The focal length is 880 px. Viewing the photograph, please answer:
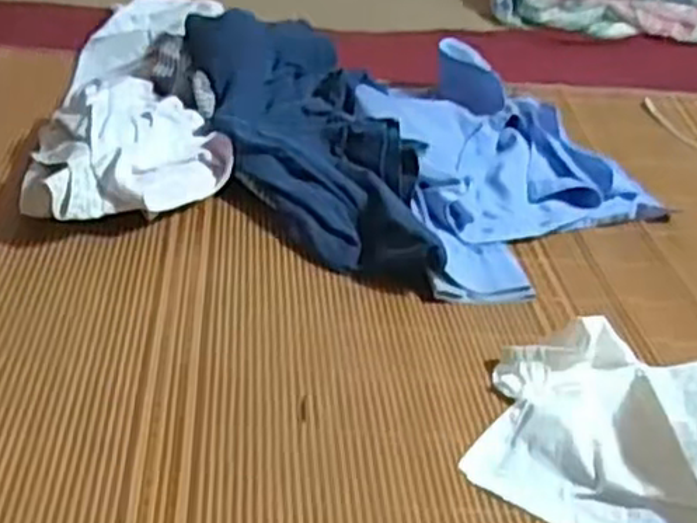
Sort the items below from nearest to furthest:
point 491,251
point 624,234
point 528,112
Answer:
point 491,251 → point 624,234 → point 528,112

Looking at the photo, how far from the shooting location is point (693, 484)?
639 millimetres

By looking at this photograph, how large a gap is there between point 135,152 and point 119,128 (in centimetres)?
3.7

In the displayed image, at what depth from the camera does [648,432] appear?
66.7 centimetres

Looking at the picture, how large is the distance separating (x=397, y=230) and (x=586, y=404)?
23.6 cm

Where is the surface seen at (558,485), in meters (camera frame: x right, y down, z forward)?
(0.153, 0.163, 0.658)

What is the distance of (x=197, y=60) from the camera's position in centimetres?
104.1

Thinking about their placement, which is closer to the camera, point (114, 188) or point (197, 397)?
point (197, 397)

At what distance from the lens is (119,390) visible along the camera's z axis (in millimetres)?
678

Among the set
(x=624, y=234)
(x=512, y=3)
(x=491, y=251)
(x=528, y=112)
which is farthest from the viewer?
(x=512, y=3)

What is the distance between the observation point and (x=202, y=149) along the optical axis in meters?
0.91

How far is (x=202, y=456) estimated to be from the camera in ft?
2.07

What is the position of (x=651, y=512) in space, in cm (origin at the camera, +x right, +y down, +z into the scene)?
(21.5, 17.8, 64.6)

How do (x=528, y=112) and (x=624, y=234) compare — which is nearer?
(x=624, y=234)

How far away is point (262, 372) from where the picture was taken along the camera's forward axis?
71.5 centimetres

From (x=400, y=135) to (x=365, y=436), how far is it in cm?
39.1

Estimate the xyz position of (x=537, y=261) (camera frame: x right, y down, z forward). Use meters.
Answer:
(0.197, -0.001, 0.929)

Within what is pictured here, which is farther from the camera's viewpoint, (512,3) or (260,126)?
(512,3)

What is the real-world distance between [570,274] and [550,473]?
29.7cm

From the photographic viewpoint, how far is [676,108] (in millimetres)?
1254

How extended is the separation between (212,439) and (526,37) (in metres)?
1.08

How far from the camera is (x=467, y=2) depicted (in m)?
1.58

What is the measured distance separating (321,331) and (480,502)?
206mm
